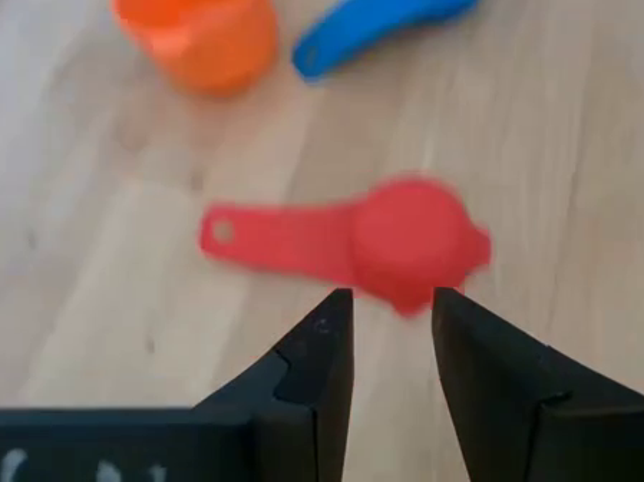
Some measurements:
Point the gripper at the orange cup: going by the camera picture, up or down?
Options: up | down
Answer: up
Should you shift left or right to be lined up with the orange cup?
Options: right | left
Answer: left
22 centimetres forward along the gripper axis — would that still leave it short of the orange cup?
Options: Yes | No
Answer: No
